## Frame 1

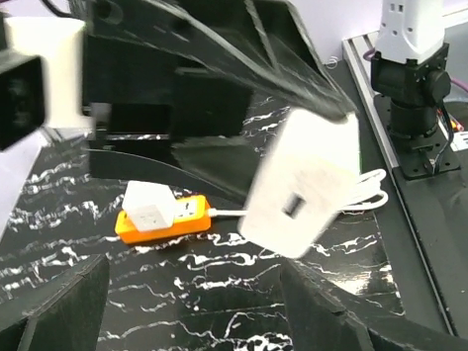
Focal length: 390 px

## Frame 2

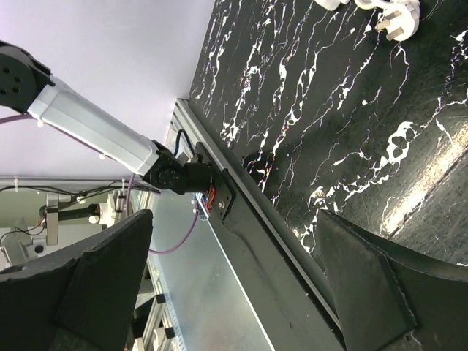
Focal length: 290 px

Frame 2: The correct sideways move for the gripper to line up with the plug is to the right.
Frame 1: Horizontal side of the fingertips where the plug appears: left
